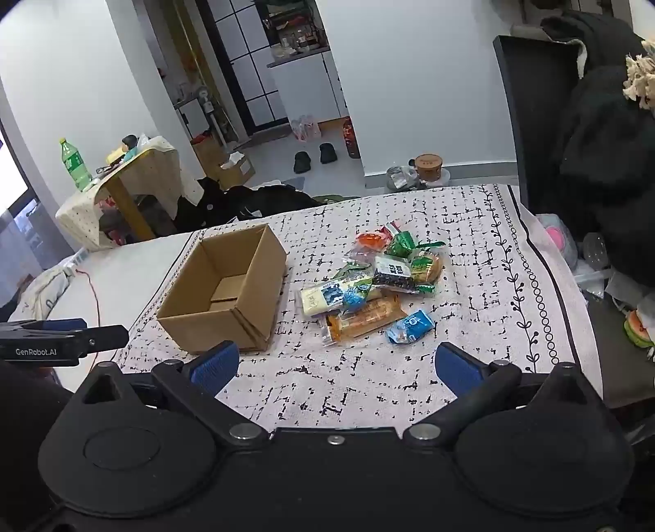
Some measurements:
Would the green bottle seen at (80, 176) be cut away before the middle if you cropped the photo bit by bit from its left side? yes
In Hebrew reading order, which of the small blue packet seen at (408, 329) or the green bottle seen at (80, 176) would be read first? the small blue packet
Would a gripper entering from the left border of the photo reach the patterned cloth seen at (508, 300) sooner than one entering from the right border? no
